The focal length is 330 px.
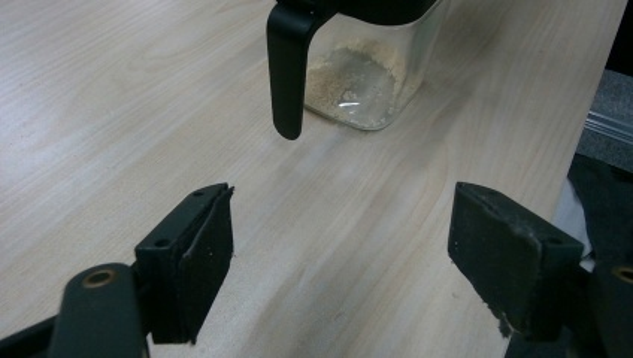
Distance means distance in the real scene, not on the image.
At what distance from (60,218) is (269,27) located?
0.137m

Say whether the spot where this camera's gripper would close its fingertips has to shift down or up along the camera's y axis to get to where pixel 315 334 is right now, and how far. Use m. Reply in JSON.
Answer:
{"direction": "down", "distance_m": 0.055}

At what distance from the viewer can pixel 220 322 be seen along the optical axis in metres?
0.132

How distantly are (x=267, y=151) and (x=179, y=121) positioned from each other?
5.9cm

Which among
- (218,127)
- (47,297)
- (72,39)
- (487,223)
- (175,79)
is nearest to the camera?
(487,223)

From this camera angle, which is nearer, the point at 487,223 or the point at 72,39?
the point at 487,223

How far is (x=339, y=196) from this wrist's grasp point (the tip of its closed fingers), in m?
0.050

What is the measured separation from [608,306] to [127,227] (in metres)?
0.172

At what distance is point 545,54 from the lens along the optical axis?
22.5cm

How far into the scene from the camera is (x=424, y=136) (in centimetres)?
18.4

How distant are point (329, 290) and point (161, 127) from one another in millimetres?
133

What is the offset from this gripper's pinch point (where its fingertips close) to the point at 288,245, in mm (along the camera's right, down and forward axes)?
(-22, 23, 36)

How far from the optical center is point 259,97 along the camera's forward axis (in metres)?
0.202

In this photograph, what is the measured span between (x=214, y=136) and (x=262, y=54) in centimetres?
7.7

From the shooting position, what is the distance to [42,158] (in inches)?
6.96

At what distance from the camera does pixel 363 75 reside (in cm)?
21.1

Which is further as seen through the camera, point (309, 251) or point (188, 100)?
point (188, 100)

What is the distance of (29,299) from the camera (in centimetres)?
13.7

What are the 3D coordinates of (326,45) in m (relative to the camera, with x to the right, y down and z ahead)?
(0.007, -0.094, 0.226)

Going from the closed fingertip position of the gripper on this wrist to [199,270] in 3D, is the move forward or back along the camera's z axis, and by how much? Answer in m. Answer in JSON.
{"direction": "back", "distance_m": 0.038}

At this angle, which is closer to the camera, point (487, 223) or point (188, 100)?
point (487, 223)

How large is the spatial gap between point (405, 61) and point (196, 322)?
135 mm

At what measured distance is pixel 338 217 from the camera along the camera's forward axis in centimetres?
15.7

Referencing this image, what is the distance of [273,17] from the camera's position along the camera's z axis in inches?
4.71

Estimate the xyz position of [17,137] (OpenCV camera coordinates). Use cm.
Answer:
(-17.2, -2.4, 18.5)

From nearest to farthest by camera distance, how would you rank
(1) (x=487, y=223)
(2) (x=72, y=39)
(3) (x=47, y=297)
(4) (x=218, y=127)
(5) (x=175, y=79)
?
(1) (x=487, y=223) < (3) (x=47, y=297) < (4) (x=218, y=127) < (5) (x=175, y=79) < (2) (x=72, y=39)

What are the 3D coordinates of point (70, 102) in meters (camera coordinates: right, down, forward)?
(-0.153, -0.048, 0.201)
